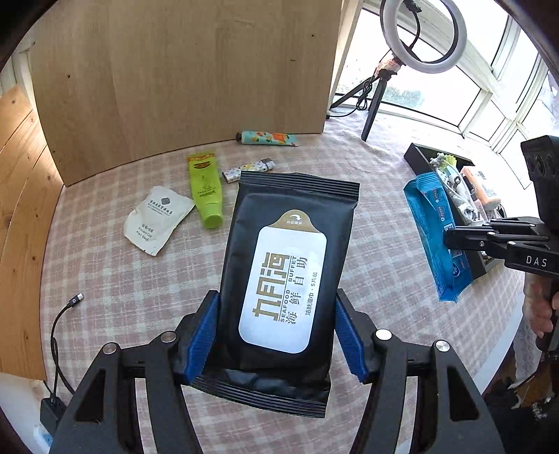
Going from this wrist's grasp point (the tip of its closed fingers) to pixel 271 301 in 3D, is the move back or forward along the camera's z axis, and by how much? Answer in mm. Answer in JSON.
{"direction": "back", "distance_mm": 24}

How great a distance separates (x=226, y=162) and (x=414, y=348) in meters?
0.337

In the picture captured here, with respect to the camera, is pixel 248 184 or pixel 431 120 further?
pixel 431 120

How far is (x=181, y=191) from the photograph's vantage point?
28.7cm

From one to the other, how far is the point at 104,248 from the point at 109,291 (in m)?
0.066

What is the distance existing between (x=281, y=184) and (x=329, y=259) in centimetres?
5.5

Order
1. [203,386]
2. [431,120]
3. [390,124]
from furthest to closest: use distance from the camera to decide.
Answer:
[431,120] → [390,124] → [203,386]

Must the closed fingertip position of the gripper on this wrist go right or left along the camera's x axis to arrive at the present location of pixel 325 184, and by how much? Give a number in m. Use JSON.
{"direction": "right", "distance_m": 0.030}

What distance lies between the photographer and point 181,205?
0.264 meters

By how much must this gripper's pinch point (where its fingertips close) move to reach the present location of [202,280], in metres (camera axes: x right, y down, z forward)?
(-0.084, 0.014, 0.100)

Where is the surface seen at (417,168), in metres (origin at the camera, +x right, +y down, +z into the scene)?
(0.314, -0.152, 0.386)

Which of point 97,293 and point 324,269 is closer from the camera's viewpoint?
point 324,269

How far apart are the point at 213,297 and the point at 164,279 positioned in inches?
5.94

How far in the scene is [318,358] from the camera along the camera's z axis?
0.099 meters

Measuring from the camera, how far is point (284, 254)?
0.376 feet

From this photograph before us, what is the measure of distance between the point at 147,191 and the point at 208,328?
0.273 metres

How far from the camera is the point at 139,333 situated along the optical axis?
187 mm

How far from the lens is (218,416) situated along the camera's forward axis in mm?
158

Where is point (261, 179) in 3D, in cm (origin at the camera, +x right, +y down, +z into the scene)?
(-1.0, -3.8, 13.7)

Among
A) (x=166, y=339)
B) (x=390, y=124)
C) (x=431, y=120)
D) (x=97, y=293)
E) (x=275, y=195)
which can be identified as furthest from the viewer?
(x=431, y=120)

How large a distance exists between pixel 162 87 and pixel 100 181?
195mm

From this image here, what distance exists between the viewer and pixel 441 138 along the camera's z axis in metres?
0.569

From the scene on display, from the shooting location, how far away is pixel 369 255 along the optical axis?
0.905ft

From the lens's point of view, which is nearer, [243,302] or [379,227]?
[243,302]

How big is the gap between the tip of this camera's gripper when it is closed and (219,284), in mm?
121

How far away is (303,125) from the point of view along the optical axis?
1.233 feet

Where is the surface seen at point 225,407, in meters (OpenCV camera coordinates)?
(-0.052, 0.175, 0.165)
